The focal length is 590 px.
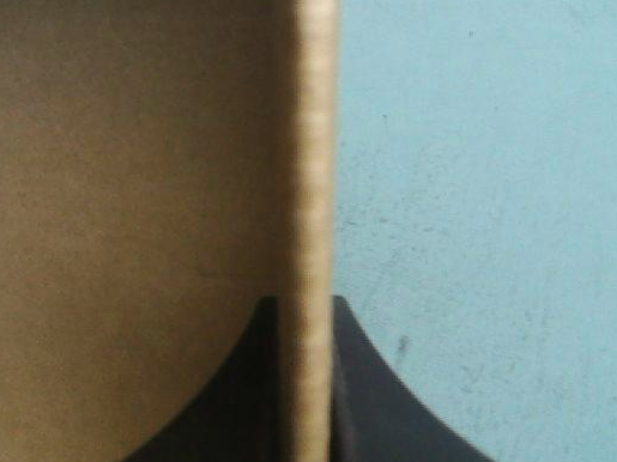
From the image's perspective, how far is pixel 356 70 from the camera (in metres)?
0.393

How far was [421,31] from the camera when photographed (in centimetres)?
40.1

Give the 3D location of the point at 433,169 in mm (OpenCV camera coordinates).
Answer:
(81, -40, 386)

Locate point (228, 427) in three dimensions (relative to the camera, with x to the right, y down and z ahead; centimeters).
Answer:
(-1.0, 2.4, 7.6)

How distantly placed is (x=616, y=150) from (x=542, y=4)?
114 mm

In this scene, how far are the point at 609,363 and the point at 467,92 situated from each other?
19.0cm

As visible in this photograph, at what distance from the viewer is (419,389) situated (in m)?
0.365

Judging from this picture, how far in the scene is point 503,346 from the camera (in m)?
0.373

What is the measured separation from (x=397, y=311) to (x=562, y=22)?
23.4 centimetres

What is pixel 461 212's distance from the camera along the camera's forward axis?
384mm

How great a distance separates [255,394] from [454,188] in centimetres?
32.2

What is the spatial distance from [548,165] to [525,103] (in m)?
0.045

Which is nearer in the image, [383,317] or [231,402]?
[231,402]

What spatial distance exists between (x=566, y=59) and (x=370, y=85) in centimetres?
13.7

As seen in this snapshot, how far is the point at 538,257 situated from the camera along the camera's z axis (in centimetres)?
38.3

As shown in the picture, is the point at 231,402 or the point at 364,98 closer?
the point at 231,402

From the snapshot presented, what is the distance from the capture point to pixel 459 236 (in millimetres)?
381

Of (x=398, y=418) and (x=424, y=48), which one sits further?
(x=424, y=48)

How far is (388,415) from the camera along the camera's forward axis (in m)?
0.079

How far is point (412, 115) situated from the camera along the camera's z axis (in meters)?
0.391

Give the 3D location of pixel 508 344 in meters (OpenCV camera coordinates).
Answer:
(0.122, 0.068, 0.374)
